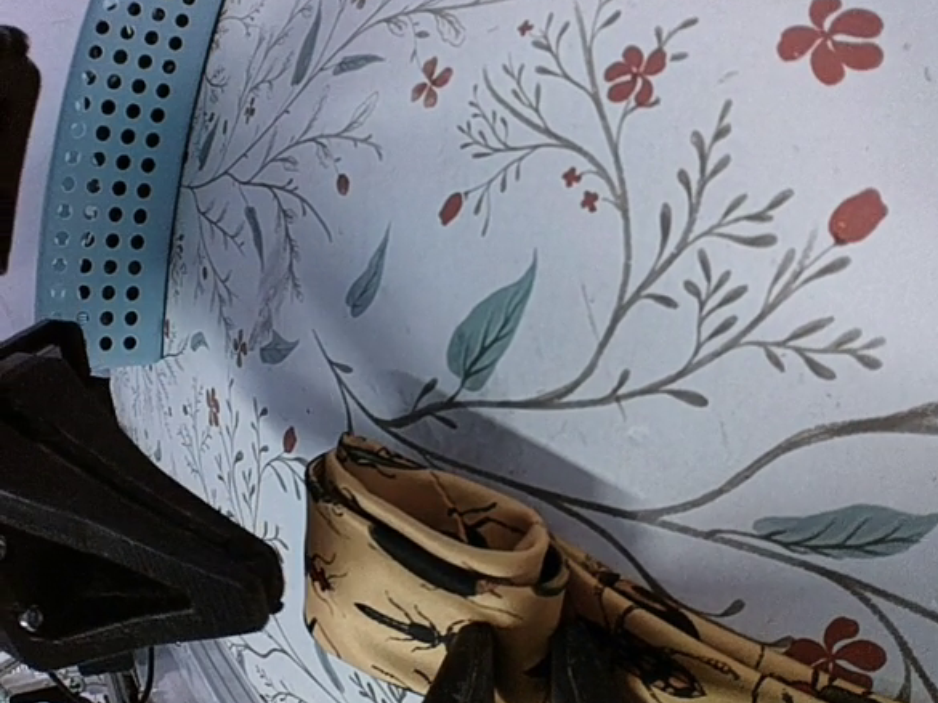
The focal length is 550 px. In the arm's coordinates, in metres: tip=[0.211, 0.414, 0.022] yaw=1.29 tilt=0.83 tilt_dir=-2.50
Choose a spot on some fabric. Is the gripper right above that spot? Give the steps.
Fabric: pixel (422, 552)
Spot straight below the gripper: (556, 625)
Offset right in the image ≈ -0.009 m
Offset up in the image ≈ 0.020 m
Image right, in the arm's axes = (cos(yaw), sin(yaw)) = (cos(1.29), sin(1.29)) = (0.277, 0.961)
Image up, in the arm's axes = (-sin(yaw), cos(yaw)) = (-0.961, 0.277)
Move = offset right × image right + offset up × image up = -0.009 × (0.277, 0.961) + 0.020 × (-0.961, 0.277) = (-0.022, -0.003) m
New position = tip + move = (0.211, 0.414) + (-0.022, -0.003) = (0.189, 0.411) m
Length of the move = √((-0.022)² + (-0.003)²) = 0.022 m
Lined up (within 0.02 m)? 0.022 ≥ 0.02, so no
